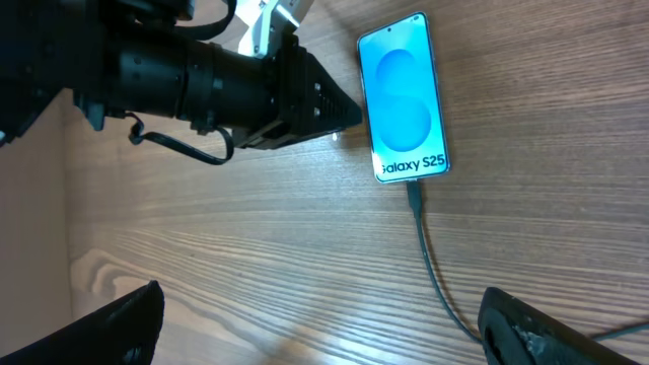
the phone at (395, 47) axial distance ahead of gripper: 26 cm
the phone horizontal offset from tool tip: 7 cm right
